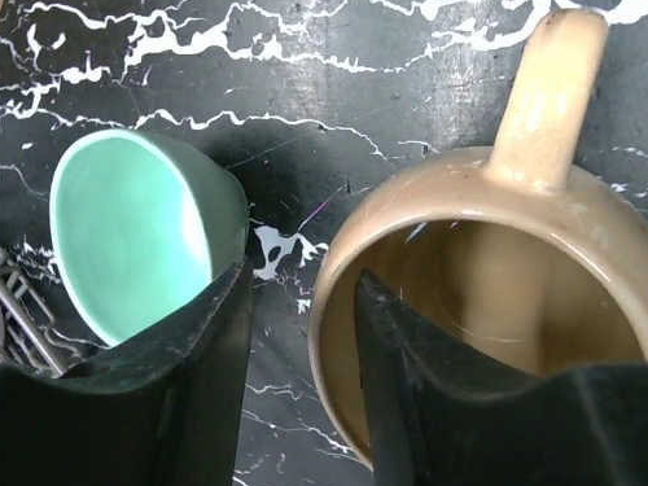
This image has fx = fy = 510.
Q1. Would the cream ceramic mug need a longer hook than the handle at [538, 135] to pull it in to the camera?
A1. Yes.

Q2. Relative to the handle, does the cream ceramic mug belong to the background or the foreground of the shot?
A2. The background.

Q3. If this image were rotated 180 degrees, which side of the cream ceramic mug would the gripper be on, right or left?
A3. Right.

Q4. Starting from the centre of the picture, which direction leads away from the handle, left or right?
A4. Left.

